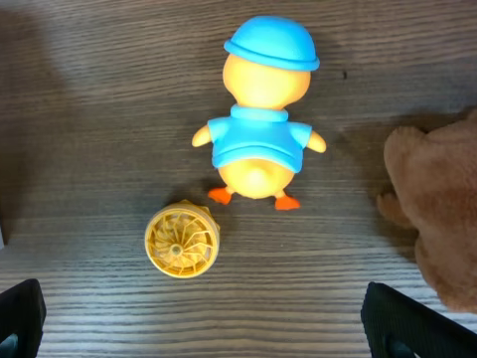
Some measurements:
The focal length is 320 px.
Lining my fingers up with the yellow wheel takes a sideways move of 16 millimetres to the left.
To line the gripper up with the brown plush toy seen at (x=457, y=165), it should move 119 millimetres to the right and 14 millimetres up.
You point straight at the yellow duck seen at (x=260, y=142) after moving 30 millimetres to the right and 15 millimetres up.
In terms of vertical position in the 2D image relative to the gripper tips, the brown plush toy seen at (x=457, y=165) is further up.
